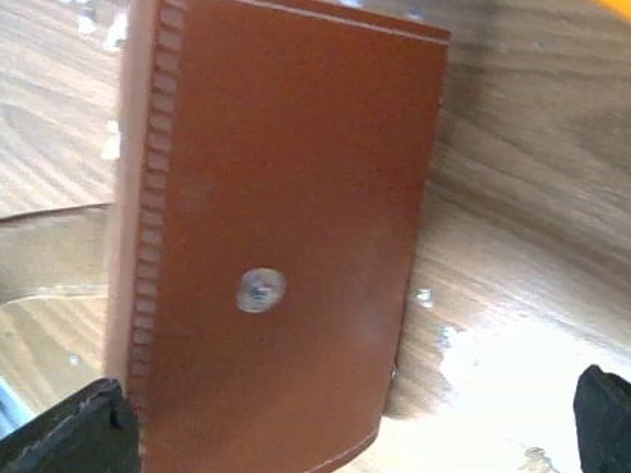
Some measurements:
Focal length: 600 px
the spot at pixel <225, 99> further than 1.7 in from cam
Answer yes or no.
yes
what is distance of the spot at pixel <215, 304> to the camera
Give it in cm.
I'd estimate 11.3 cm.
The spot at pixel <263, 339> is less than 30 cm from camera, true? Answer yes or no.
yes
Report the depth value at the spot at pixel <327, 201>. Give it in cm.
Depth: 12.5 cm.
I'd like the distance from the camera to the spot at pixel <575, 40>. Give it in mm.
About 124 mm from the camera.
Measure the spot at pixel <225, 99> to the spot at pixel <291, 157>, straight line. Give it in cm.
About 1.9 cm, straight-line.
